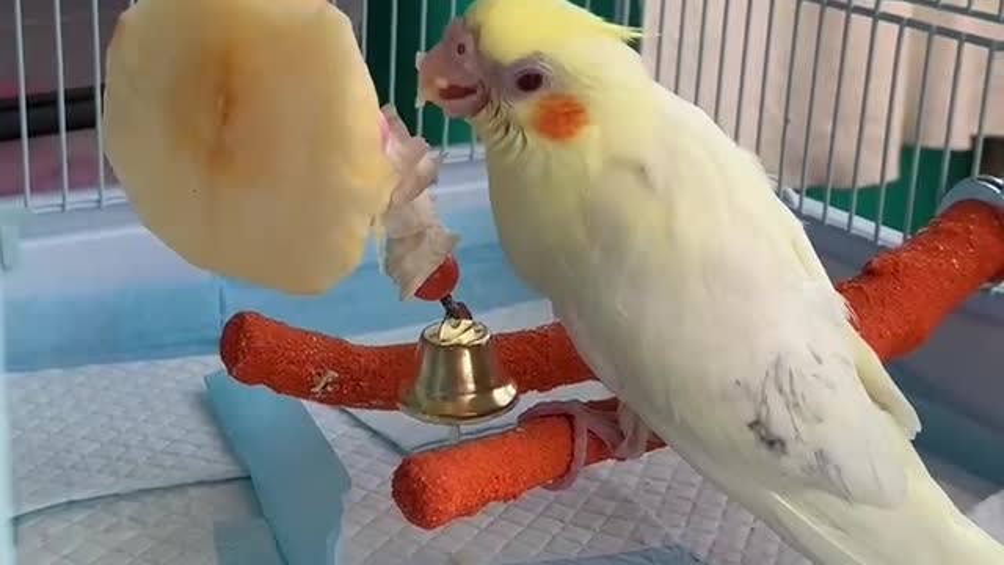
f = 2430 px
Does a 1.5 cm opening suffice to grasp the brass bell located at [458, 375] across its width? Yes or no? No
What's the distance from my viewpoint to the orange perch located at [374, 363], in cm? 65.2 cm
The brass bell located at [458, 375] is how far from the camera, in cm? 62.2 cm
